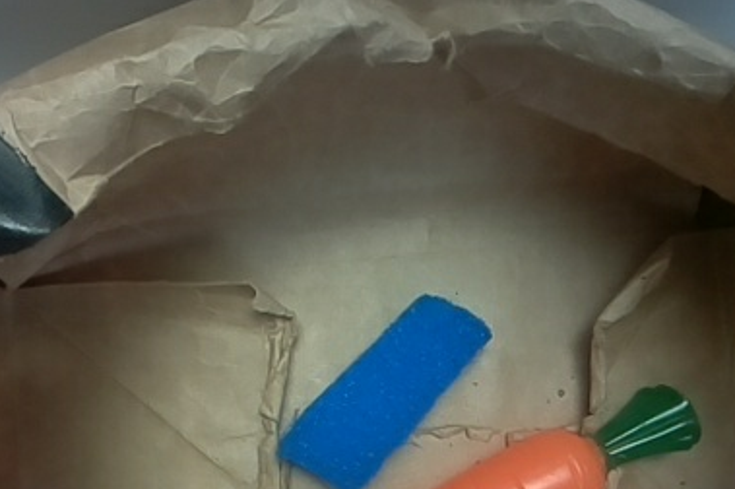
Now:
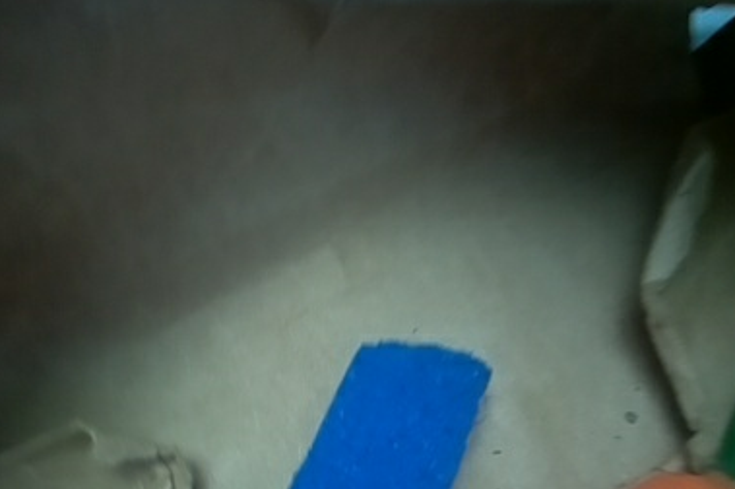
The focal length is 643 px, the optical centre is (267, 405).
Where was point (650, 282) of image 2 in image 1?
[602, 320]
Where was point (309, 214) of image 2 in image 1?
[421, 194]
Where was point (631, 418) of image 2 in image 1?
[561, 393]
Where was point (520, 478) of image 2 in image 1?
[482, 403]
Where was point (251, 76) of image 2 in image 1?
[425, 107]
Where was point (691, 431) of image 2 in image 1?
[589, 413]
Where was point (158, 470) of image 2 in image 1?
[278, 323]
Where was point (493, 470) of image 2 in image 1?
[469, 393]
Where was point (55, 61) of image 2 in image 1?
[325, 72]
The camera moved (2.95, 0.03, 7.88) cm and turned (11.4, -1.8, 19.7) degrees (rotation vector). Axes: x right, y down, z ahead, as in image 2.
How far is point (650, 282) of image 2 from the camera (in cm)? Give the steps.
In image 1: (602, 320)
Lens distortion: too large to triangulate
Estimated depth: about 11.5 cm
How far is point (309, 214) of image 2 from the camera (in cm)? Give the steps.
In image 1: (421, 194)
Lens distortion: small
Corrected for the turn = (421, 194) rotated by (-11.4, 1.8, -19.7) degrees = (378, 285)
Parallax in y = 285 - 214 = 71 px
Pixels from centre = 285 - 405 = -120 px
Depth = (focal length * move down - pixels from centre * move ahead) / parallax = (643 * 0.03 - (-120) * 7.88) / 71 = (19.29 - (-945.6)) / 71 = 964.89 / 71 = 13.6 cm
